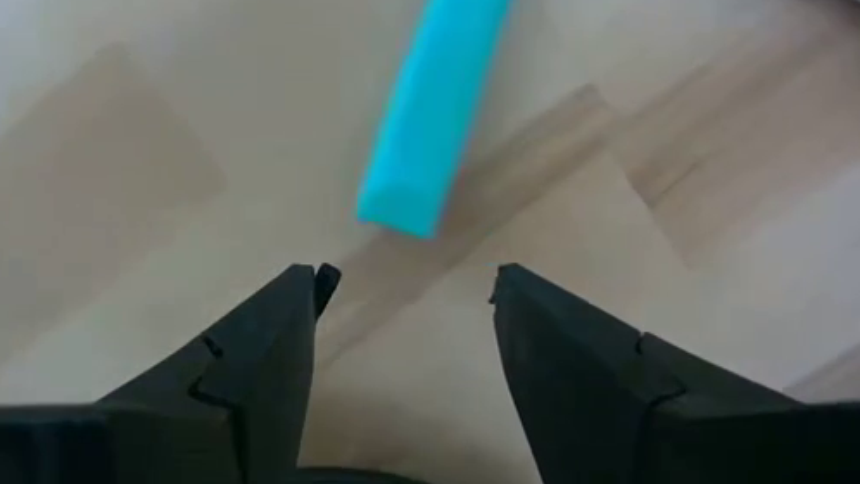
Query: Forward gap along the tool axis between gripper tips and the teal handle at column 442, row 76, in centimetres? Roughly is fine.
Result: 3 centimetres
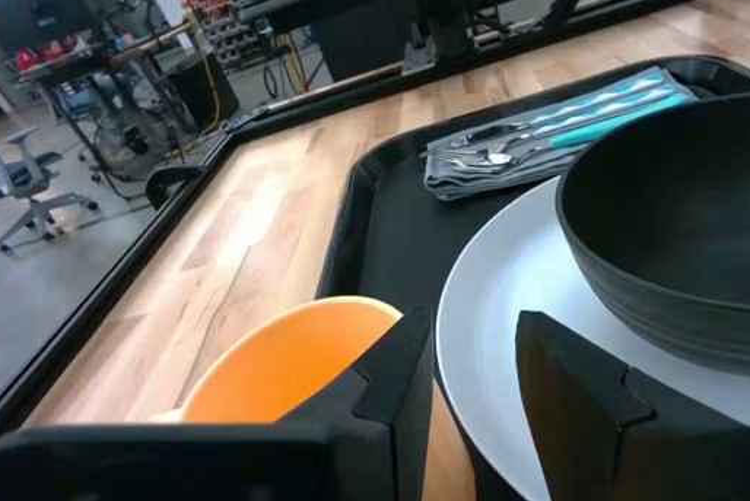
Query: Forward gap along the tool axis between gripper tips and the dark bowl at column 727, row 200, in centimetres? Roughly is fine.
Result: 15 centimetres
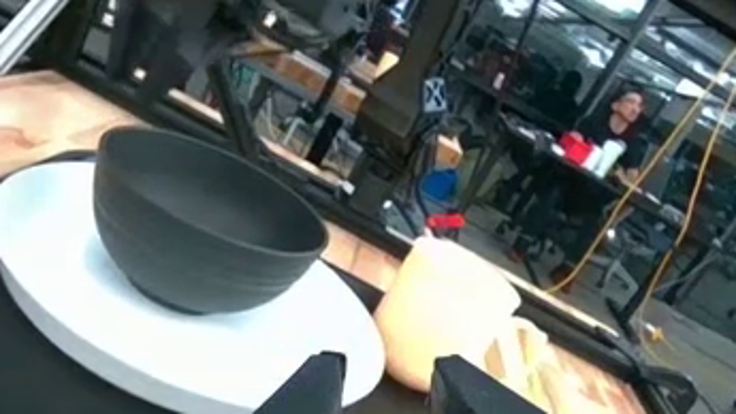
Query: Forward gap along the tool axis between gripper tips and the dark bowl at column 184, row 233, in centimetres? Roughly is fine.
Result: 26 centimetres
